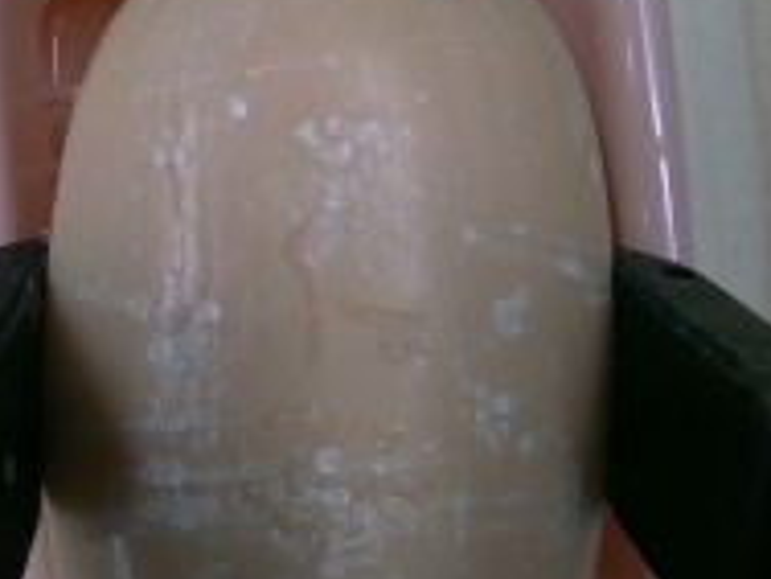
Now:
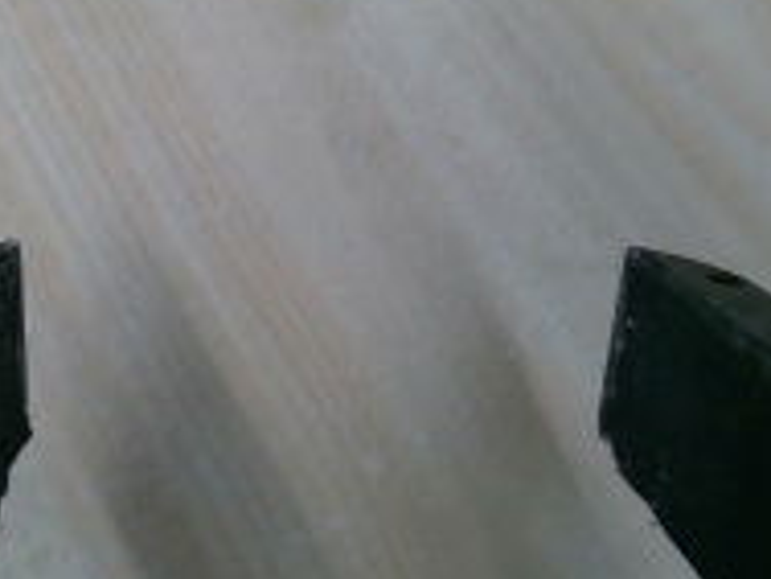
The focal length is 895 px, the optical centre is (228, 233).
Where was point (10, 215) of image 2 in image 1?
out of view
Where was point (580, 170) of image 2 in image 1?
out of view
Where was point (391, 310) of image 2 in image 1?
out of view
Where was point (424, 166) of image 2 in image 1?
out of view
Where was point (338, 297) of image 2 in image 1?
out of view
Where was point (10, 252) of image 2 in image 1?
on the gripper
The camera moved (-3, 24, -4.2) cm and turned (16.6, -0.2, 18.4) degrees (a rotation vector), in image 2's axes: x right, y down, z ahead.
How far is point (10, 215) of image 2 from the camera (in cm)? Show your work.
Match in image 1: out of view, so can't triangulate
Depth by eye ≈ 13.0 cm
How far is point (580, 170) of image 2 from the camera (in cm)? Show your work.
Match in image 1: out of view, so can't triangulate
Depth by eye ≈ 12.7 cm
